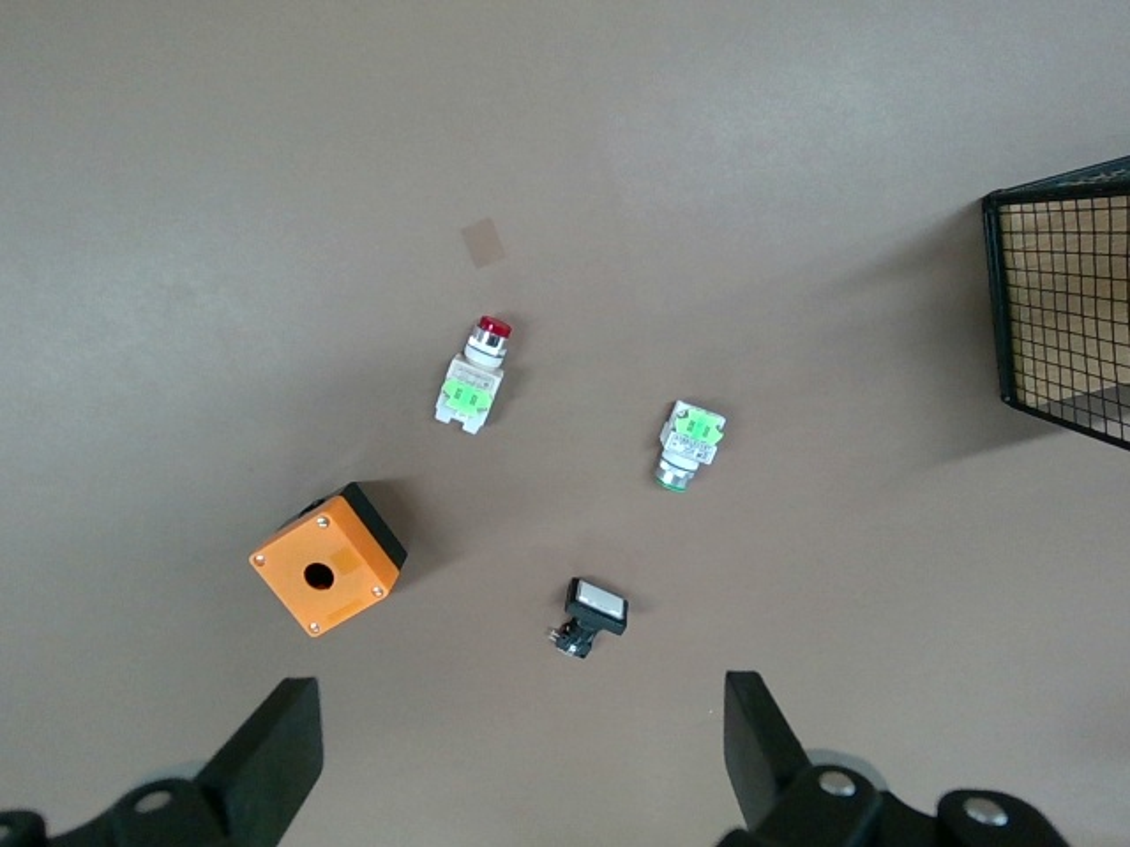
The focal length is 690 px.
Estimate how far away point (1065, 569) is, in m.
0.556
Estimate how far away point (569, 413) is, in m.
0.518
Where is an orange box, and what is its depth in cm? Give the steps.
Position in the image: (331, 563)
Endpoints: (281, 600), (385, 524)
Apparent span = √((385 − 281)² + (600 − 524)²) = 129 px
Real span ≈ 9.1 cm
Depth = focal length × real span ÷ apparent span = 690 × 9.1 ÷ 129 = 48.7 cm
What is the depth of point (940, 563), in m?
0.554
